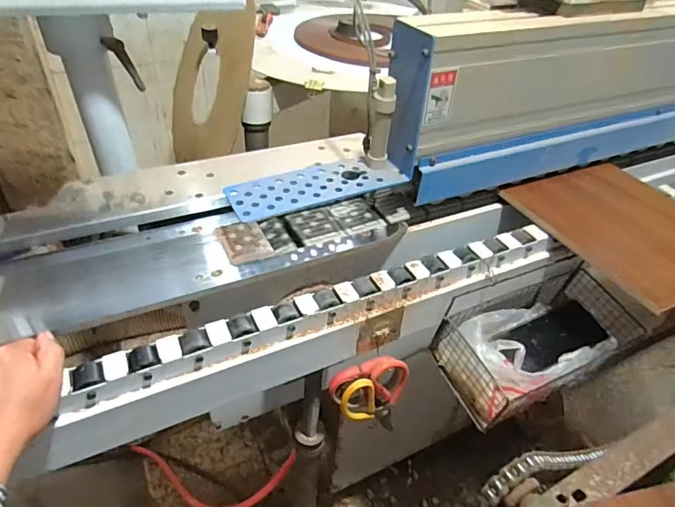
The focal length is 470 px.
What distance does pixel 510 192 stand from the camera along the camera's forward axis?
715 millimetres

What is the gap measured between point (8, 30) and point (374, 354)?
164.8 centimetres

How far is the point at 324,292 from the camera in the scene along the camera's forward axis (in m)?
0.542

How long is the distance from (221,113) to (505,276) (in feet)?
2.739

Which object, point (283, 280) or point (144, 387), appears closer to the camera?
point (144, 387)

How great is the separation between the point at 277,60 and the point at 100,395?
3.073 feet

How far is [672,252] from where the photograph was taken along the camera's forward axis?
2.055 ft

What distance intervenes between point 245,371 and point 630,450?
0.645 m

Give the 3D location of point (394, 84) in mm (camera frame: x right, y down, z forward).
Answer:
(70, -205, 570)

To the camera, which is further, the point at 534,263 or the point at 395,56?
the point at 534,263

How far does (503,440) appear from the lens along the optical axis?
140.0 centimetres

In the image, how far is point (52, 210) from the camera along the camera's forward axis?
0.589 metres

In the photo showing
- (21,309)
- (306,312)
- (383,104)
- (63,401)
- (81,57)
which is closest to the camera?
(63,401)

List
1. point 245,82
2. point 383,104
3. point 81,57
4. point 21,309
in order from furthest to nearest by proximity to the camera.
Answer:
point 245,82, point 21,309, point 81,57, point 383,104

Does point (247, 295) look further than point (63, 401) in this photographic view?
Yes

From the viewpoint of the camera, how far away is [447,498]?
1311 mm

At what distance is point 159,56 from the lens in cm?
198.4

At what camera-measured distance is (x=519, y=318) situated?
2.323ft

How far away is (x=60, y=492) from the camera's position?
3.907ft

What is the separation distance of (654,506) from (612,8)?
652 millimetres

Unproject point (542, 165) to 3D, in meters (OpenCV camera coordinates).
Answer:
(0.314, -0.135, 0.722)

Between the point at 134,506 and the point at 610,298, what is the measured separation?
4.006 feet

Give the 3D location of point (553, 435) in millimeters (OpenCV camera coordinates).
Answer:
(663, 560, 1445)
